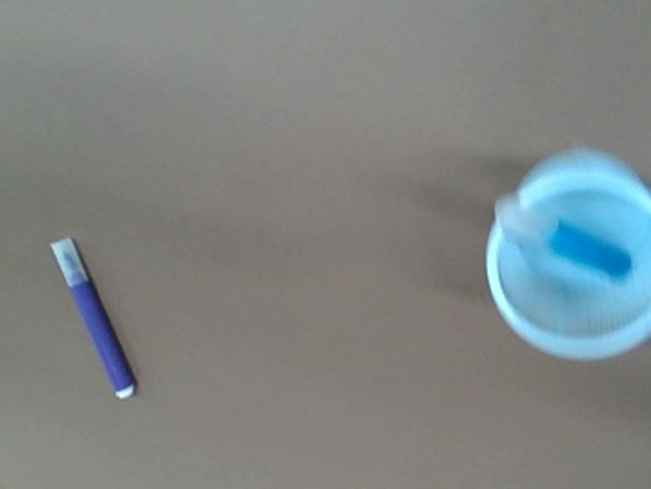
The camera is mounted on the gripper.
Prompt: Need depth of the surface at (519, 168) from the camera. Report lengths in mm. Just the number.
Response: 429

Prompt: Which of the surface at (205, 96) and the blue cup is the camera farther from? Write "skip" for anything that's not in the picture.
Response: surface at (205, 96)

